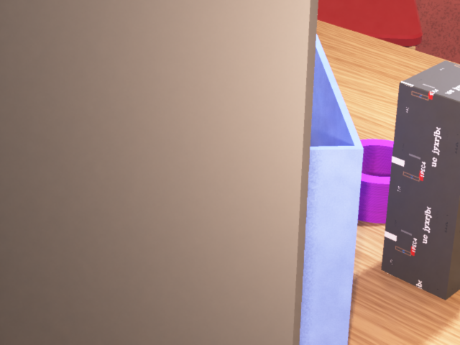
From the camera's viewpoint, is pixel (346, 40) closer in than pixel (384, 182)? True or false?
false
how far apart pixel (386, 152) and pixel (346, 40)
A rough figure will do.
0.47 metres
Which lies at a shorter distance from the camera: pixel (24, 311) or pixel (383, 328)?
pixel (24, 311)
